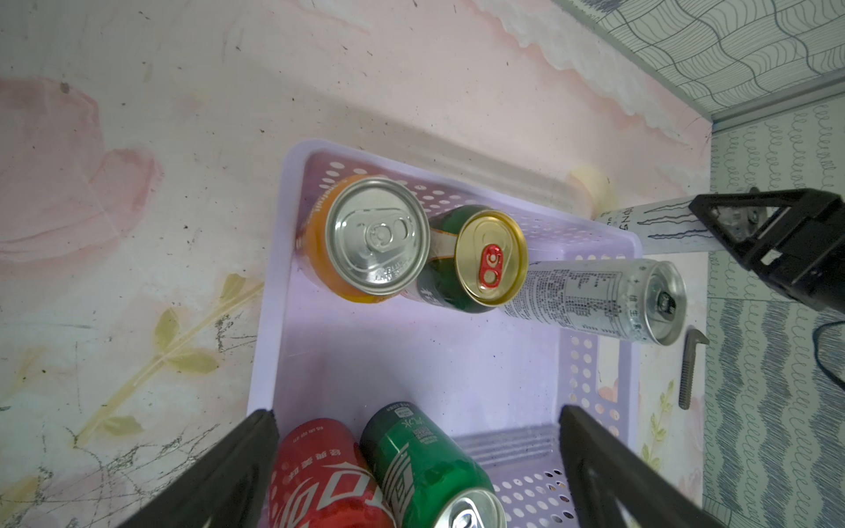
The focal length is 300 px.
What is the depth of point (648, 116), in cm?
47.7
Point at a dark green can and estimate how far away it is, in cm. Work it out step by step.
Pixel: (471, 277)
Opposite edges: (456, 308), (489, 208)
Size in pixels = sqrt((489 - 456)**2 + (308 - 208)**2) = 105 px
Real size ~ 6.0 cm
Distance = focal length * real size / size in pixels = 300 * 6.0 / 105 = 17.1 cm
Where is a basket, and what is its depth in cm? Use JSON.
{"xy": [491, 371], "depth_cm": 31.6}
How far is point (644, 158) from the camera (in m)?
0.47
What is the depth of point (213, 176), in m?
0.21
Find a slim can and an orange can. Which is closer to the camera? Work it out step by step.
Slim can: pixel (623, 299), depth ~ 20.2 cm
Orange can: pixel (362, 239), depth ~ 14.4 cm
Comparison: 14.4 < 20.2
Answer: orange can
